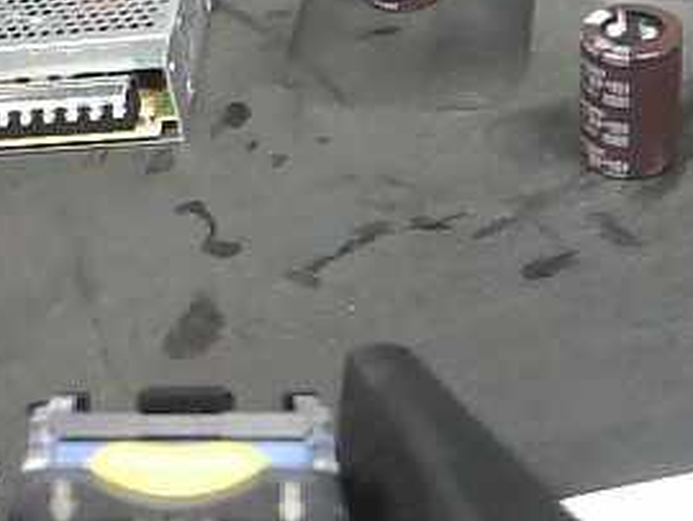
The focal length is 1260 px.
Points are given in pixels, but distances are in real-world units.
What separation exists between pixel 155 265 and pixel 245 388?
0.07m

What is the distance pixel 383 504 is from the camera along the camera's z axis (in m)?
0.10

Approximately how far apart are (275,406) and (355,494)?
275 mm

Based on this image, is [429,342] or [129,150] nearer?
[429,342]

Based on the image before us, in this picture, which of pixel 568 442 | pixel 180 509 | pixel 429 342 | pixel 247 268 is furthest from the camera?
pixel 247 268

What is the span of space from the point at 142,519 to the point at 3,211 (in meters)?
0.39

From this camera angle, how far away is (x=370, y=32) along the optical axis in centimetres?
52.0

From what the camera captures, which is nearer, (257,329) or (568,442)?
(568,442)

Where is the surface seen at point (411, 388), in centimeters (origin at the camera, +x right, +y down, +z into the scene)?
(0.5, 1.1, 10.9)

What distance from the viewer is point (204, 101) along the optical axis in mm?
499

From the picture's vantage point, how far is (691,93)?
0.47 metres

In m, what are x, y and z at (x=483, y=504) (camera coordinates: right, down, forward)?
(0.009, 0.016, 0.091)

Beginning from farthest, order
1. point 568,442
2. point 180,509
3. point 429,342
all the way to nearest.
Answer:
1. point 429,342
2. point 568,442
3. point 180,509

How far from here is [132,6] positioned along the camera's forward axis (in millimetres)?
485

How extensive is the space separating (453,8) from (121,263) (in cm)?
18.4

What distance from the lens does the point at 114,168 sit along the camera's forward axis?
0.47 metres

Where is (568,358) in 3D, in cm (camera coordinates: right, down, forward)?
(6.3, 2.8, 38.7)

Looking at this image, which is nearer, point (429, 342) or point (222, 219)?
point (429, 342)

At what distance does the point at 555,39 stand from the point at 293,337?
0.582ft

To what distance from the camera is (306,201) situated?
0.45m

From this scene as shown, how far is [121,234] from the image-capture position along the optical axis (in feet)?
1.47

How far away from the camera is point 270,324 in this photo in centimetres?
40.8

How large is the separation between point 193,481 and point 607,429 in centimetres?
28.4
